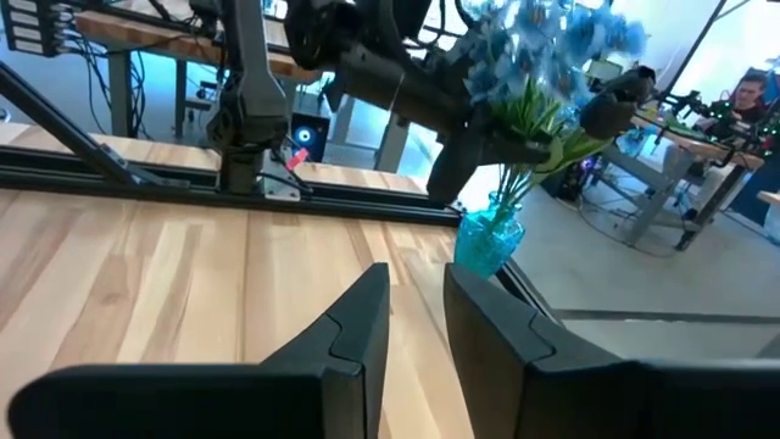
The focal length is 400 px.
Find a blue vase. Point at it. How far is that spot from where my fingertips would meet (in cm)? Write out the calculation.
Where the fingertips would meet: pixel (426, 283), depth ≈ 10.9 cm
Blue vase: pixel (491, 232), depth ≈ 50.5 cm
Ahead = object depth - fingertip depth = 50.5 - 10.9 = 39.6 cm
Right of the fingertips ≈ 12.1 cm
Down from the fingertips ≈ 0.3 cm
Total distance = sqrt(ahead^2 + right^2 + down^2) = sqrt(39.6^2 + 12.1^2 + 0.3^2) = 41.4 cm
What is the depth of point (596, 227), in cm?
312.5
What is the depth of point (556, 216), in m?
3.107
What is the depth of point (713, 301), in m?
2.539
